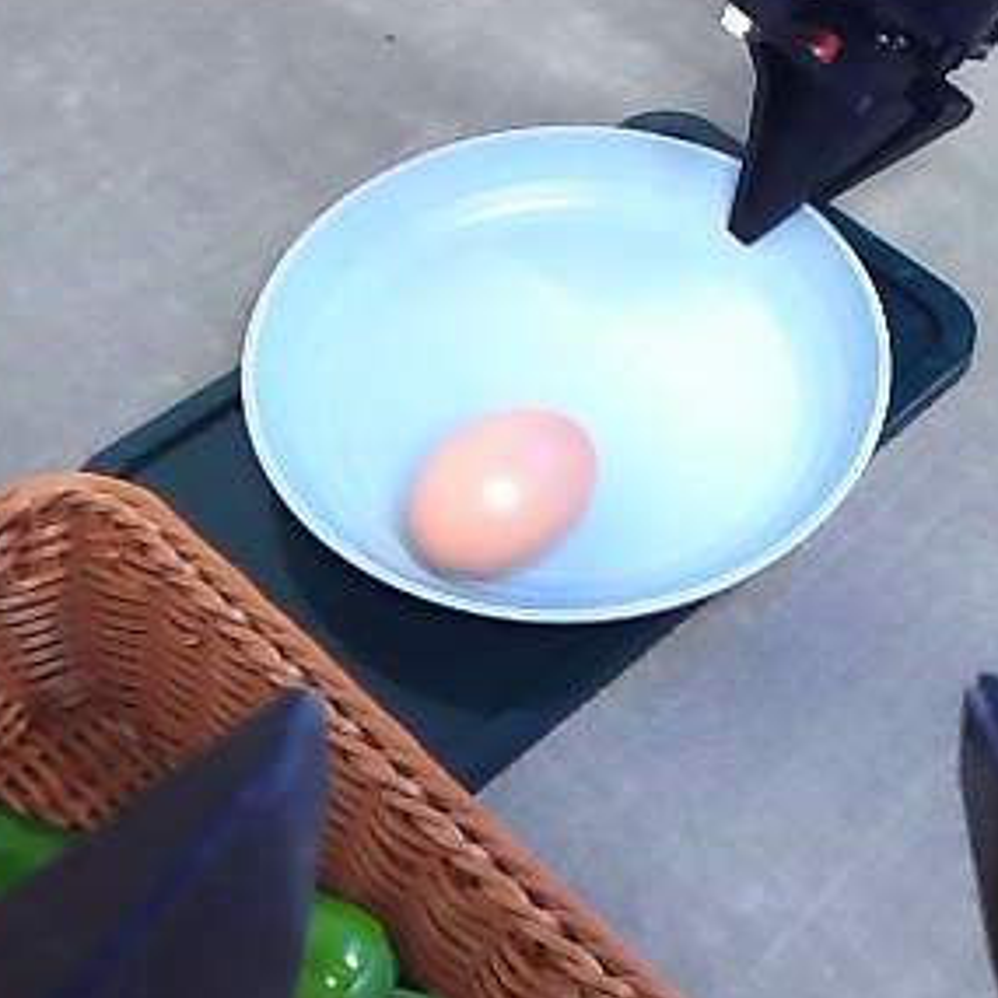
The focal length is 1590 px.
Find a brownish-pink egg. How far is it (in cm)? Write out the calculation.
Position in the image: (499, 491)
Edges: (433, 561), (571, 422)
Size in the image = √((571 - 433)² + (561 - 422)²) = 196 px
True size ≈ 6.0 cm
Depth = focal length · true size / size in the image = 1590 · 6.0 / 196 = 48.7 cm
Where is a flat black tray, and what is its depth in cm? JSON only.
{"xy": [919, 327], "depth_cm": 54.8}
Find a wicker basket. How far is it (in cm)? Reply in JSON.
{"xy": [134, 625], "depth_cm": 42.5}
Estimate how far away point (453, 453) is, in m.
0.468
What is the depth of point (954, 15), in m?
0.471
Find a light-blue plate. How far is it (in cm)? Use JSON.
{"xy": [555, 271], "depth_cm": 55.8}
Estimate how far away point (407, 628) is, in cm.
46.5
